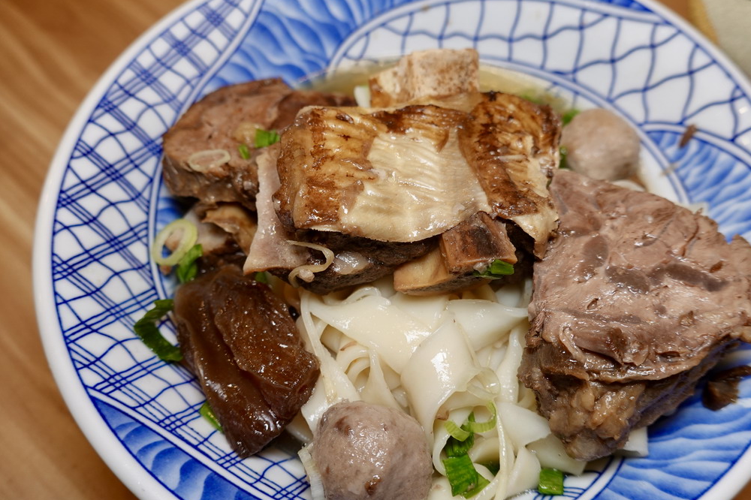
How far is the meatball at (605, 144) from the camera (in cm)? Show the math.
Endpoints: (560, 144), (640, 144)
Physical span ≈ 3.1 cm
Span in pixels = 640 - 560 = 80 px
Focal length ≈ 600 px
Distance from the camera = focal length × physical span / span in pixels = 600 × 3.1 / 80 = 23.2 cm
